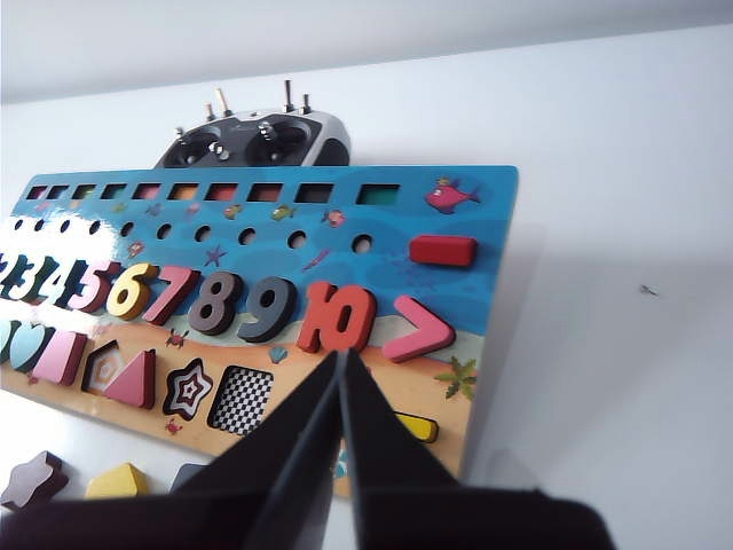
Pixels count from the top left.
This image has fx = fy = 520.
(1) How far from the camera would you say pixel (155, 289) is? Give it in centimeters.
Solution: Somewhere near 33.6 centimeters.
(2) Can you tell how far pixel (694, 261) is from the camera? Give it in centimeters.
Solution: 27.9 centimeters.
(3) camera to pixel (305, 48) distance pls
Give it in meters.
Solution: Maybe 0.609 meters.
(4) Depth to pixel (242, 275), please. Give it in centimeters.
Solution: Somewhere near 31.3 centimeters.
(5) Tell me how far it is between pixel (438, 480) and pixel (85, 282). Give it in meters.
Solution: Close to 0.356 meters.
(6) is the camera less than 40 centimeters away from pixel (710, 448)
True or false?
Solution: true
